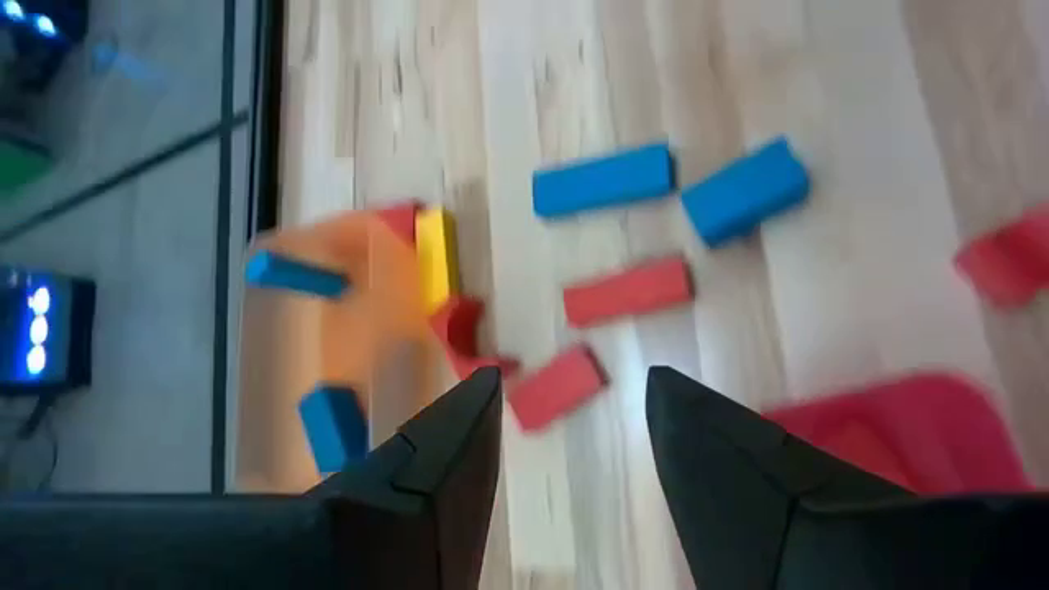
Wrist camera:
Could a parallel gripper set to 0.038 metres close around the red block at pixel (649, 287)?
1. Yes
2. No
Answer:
1. Yes
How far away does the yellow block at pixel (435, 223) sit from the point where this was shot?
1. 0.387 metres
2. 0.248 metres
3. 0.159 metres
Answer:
1. 0.387 metres
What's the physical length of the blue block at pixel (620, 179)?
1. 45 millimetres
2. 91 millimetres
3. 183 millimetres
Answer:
2. 91 millimetres
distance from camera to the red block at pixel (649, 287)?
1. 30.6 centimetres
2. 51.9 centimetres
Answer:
1. 30.6 centimetres
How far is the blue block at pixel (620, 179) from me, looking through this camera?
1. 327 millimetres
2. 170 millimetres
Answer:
1. 327 millimetres
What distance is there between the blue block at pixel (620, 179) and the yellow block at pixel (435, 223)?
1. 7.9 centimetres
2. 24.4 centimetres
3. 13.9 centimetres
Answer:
3. 13.9 centimetres
